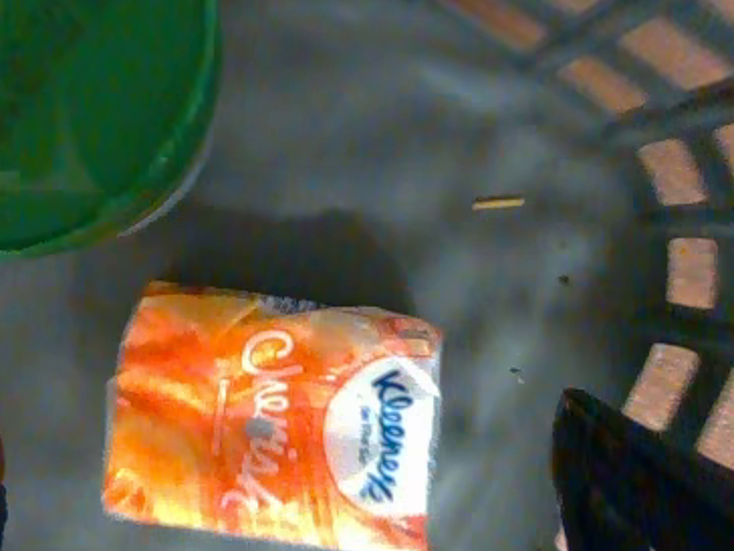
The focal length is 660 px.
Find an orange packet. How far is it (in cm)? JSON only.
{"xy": [275, 390], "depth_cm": 14.6}
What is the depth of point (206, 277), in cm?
17.0
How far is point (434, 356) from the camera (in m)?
0.153
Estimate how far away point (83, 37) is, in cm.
8.8
